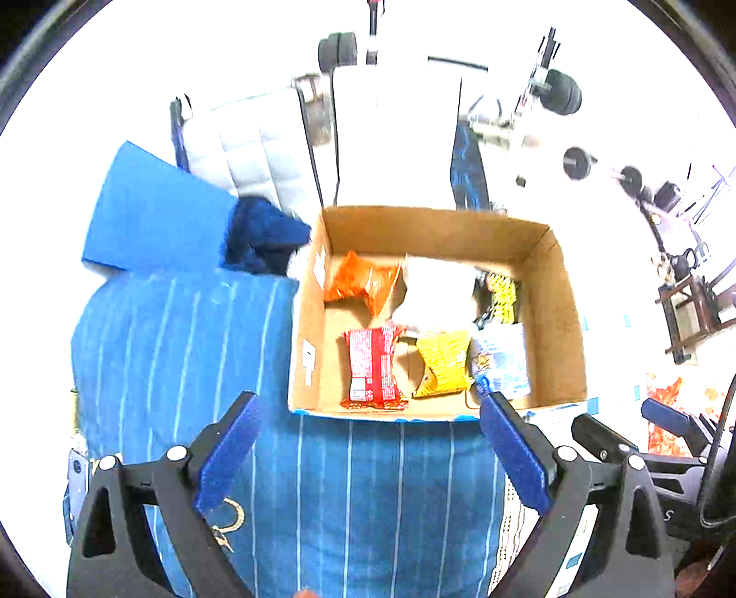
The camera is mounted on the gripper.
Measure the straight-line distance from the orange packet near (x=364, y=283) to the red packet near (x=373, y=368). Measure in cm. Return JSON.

{"result_cm": 10.7}

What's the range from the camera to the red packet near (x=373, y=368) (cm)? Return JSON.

{"result_cm": 33.3}

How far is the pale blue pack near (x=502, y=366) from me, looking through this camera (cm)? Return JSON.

{"result_cm": 31.4}

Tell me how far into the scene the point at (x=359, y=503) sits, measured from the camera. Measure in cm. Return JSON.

{"result_cm": 30.0}

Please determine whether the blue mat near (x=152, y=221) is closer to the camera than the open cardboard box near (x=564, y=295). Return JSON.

{"result": false}

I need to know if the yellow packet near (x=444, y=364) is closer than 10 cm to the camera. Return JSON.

{"result": false}

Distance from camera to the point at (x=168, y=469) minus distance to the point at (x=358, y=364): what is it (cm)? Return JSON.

{"result_cm": -27.8}

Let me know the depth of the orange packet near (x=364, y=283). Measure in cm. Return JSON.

{"result_cm": 35.9}

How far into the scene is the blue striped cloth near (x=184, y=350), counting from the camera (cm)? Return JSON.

{"result_cm": 35.9}

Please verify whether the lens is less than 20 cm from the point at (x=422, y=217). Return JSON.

{"result": false}

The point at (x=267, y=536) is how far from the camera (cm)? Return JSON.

{"result_cm": 27.3}

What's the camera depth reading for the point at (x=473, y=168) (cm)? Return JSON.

{"result_cm": 139.9}

